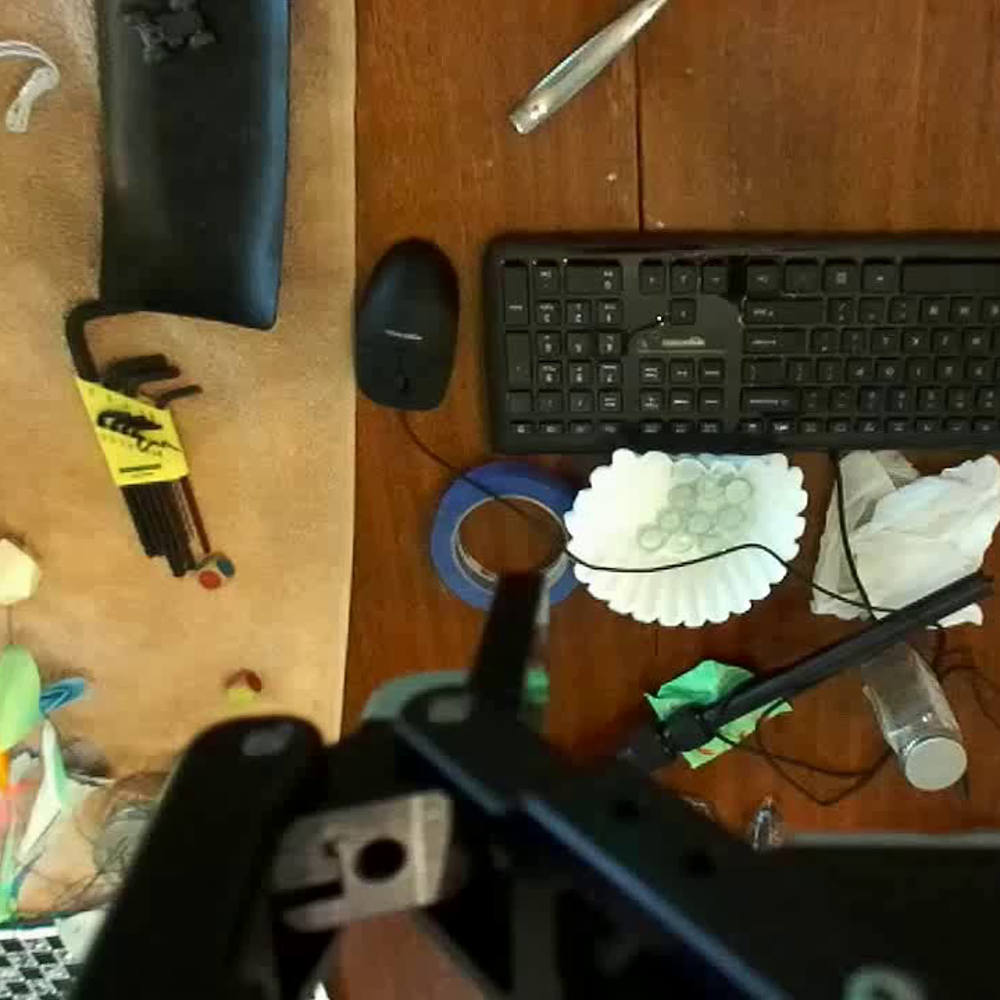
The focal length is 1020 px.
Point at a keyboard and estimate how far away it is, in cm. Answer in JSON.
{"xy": [675, 342], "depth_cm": 63.4}
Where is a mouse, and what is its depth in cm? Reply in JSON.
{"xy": [410, 307], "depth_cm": 61.6}
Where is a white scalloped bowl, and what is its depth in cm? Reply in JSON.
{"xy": [668, 509], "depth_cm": 66.5}
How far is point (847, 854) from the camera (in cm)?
9.4
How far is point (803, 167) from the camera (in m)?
0.605
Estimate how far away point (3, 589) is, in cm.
68.8
